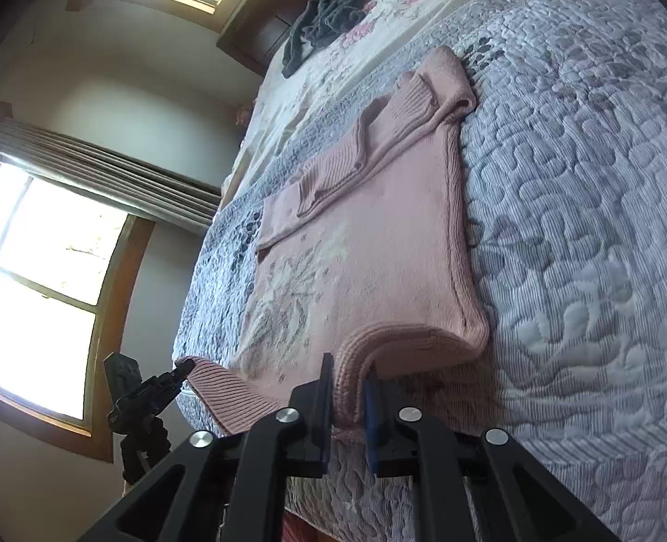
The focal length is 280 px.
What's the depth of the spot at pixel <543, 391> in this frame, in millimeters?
121
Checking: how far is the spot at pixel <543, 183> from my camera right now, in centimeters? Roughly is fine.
16
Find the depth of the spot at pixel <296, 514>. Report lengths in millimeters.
285
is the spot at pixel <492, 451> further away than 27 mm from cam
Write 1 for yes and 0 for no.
1
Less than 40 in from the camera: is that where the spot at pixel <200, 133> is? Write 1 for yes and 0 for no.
0
